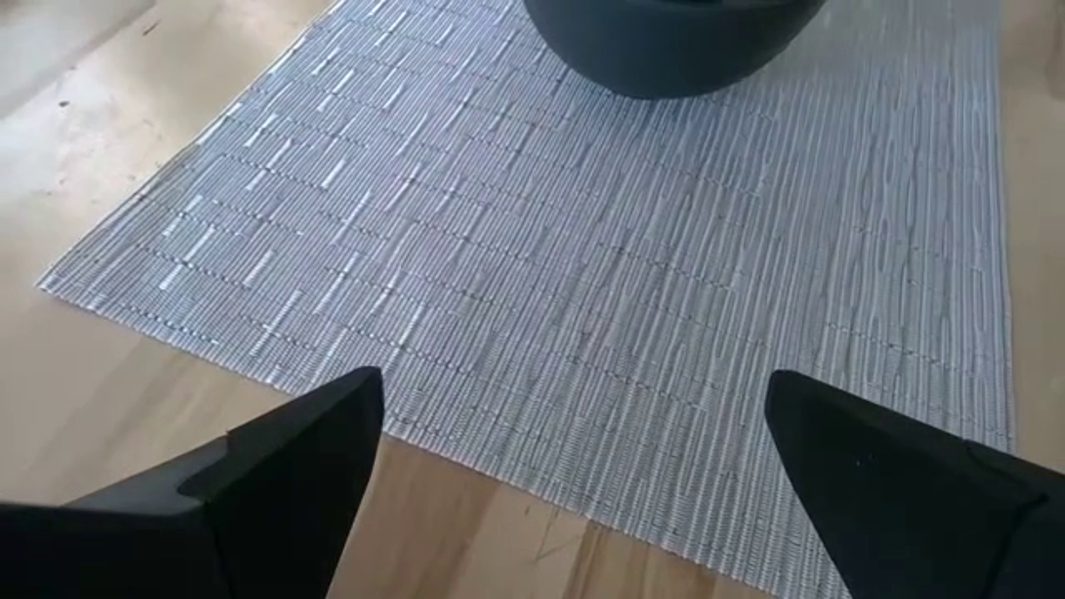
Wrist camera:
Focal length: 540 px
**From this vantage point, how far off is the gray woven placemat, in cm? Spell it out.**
Twenty-two centimetres.

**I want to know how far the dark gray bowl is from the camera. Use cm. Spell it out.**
Twenty-two centimetres.

